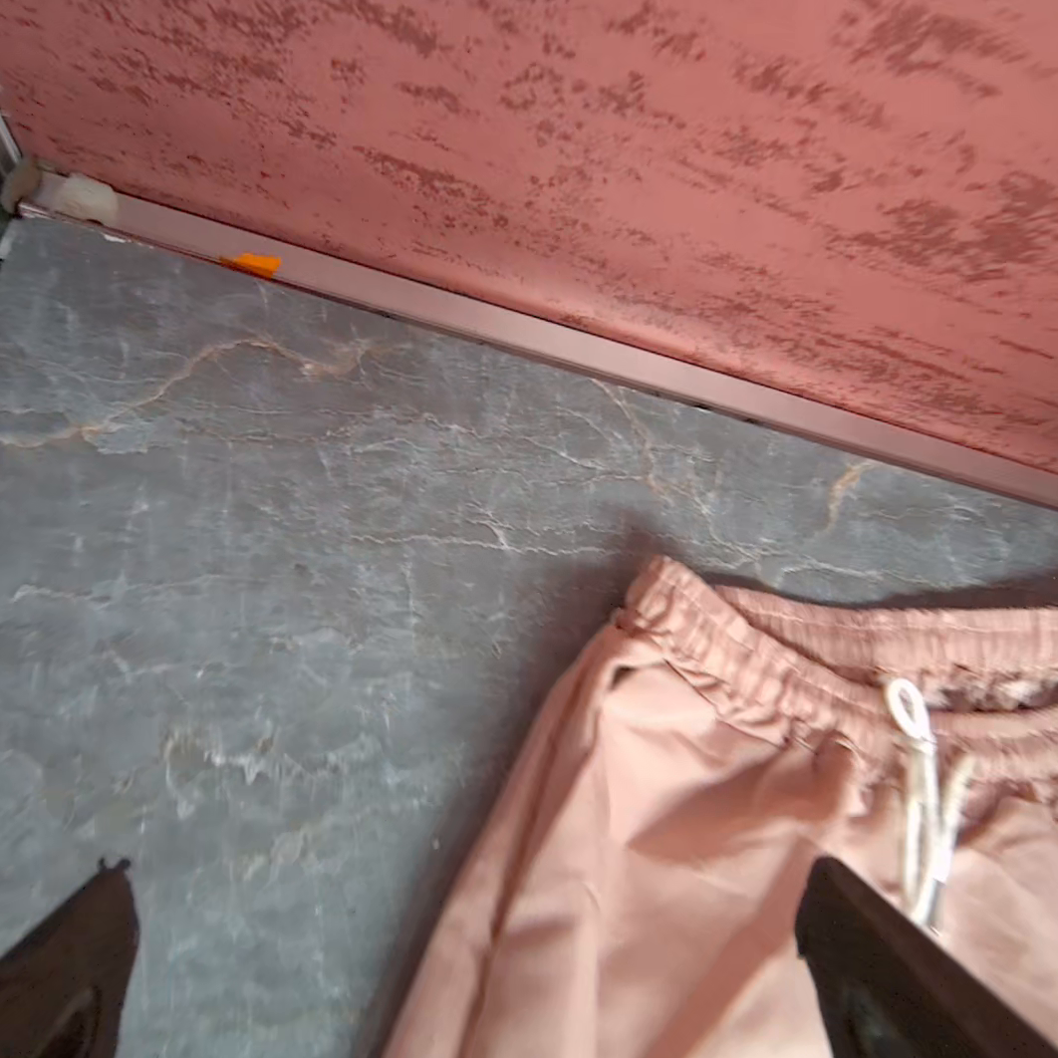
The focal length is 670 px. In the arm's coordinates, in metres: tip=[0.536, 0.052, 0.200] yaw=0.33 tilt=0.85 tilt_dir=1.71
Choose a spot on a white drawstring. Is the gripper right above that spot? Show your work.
White drawstring: at (930, 806)
Going straight down, the gripper lands at: (363, 833)
Gap right in the image ~ 0.249 m
Gap up in the image ~ 0.006 m
Image right, in the arm's axes = (cos(yaw), sin(yaw)) = (cos(0.33), sin(0.33)) = (0.946, 0.324)
Image up, in the arm's axes = (-sin(yaw), cos(yaw)) = (-0.324, 0.946)
Move = gap right * image right + gap up * image up = 0.249 * (0.946, 0.324) + 0.006 * (-0.324, 0.946) = (0.234, 0.086) m
Target = tip + move = (0.536, 0.052) + (0.234, 0.086) = (0.770, 0.138) m
Length of the move = sqrt(0.234**2 + 0.086**2) = 0.249 m
Lined up (within 0.02 m)? 0.249 >= 0.02, so no
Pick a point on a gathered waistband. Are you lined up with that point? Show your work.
Gathered waistband: at (791, 664)
Going straight down, the gripper lands at: (363, 833)
Gap right in the image ~ 0.185 m
Gap up in the image ~ 0.062 m
Image right, in the arm's axes = (cos(yaw), sin(yaw)) = (cos(0.33), sin(0.33)) = (0.946, 0.324)
Image up, in the arm's axes = (-sin(yaw), cos(yaw)) = (-0.324, 0.946)
Move = gap right * image right + gap up * image up = 0.185 * (0.946, 0.324) + 0.062 * (-0.324, 0.946) = (0.155, 0.119) m
Target = tip + move = (0.536, 0.052) + (0.155, 0.119) = (0.691, 0.171) m
Length of the move = sqrt(0.155**2 + 0.119**2) = 0.195 m
Lined up (within 0.02 m)? 0.195 >= 0.02, so no
